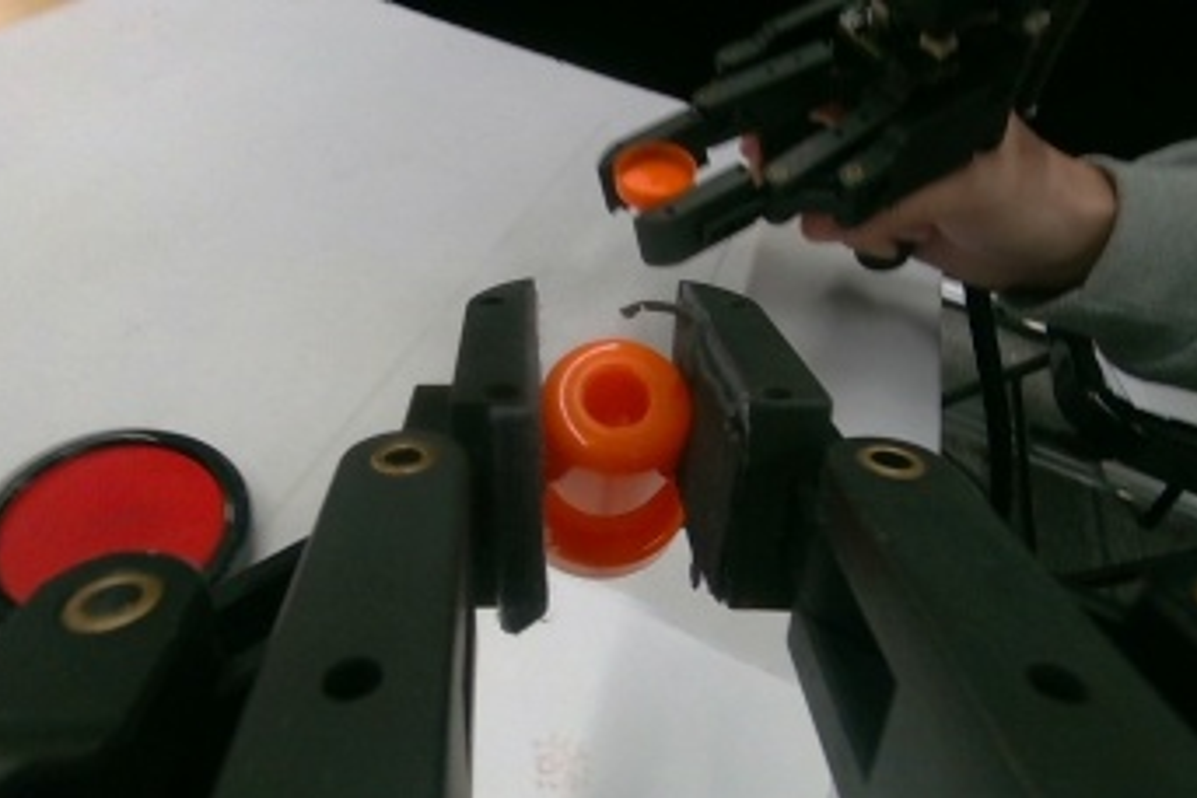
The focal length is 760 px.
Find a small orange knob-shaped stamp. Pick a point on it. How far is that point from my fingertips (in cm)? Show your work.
Where the fingertips would meet: at (586, 387), depth: about 10.8 cm
Small orange knob-shaped stamp: at (617, 404), depth: about 9.9 cm
Ahead = object depth - fingertip depth = 9.9 - 10.8 = -0.9 cm
Right of the fingertips: about 0.4 cm
Down from the fingertips: about 0.3 cm
Straight-line distance = sqrt(ahead^2 + right^2 + down^2) = sqrt((-0.9)^2 + 0.4^2 + 0.3^2) = 1.0 cm
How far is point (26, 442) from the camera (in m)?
0.23
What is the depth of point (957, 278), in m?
0.32
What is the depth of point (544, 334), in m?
0.30
